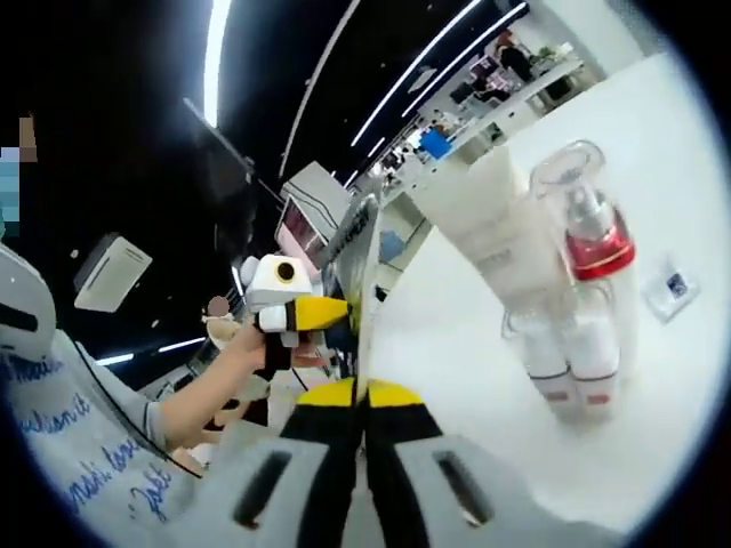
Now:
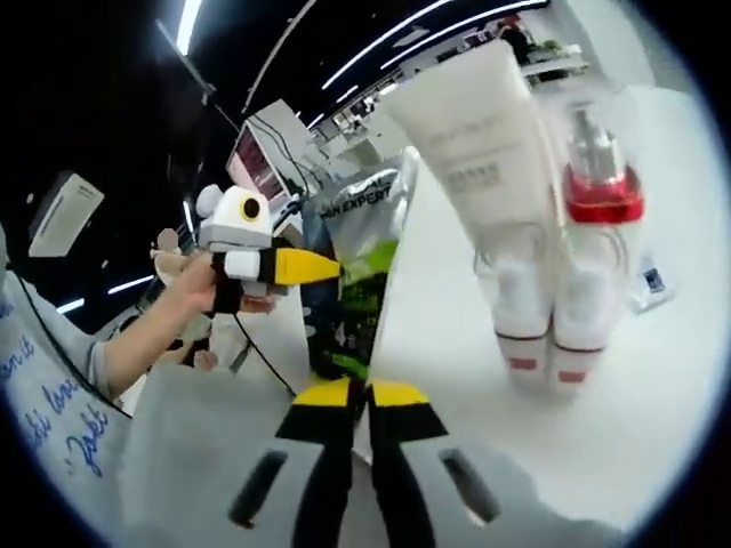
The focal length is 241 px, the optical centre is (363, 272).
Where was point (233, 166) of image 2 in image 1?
[281, 234]
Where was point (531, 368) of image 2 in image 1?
[564, 398]
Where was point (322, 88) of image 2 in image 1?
[352, 145]
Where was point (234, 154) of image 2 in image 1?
[281, 224]
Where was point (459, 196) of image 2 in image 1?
[487, 276]
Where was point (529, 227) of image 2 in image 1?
[542, 292]
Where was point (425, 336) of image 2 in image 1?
[478, 382]
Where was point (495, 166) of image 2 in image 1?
[509, 250]
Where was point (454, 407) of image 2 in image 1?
[505, 440]
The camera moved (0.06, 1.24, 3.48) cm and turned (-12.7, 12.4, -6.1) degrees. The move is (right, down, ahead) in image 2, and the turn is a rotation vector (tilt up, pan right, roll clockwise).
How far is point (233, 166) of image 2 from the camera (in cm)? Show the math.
Match in image 1: (281, 234)
Lens distortion: too large to triangulate
Depth by eye ≈ 66.1 cm
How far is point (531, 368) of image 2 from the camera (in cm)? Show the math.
Match in image 1: (564, 398)
Lens distortion: too large to triangulate
Depth by eye ≈ 9.7 cm
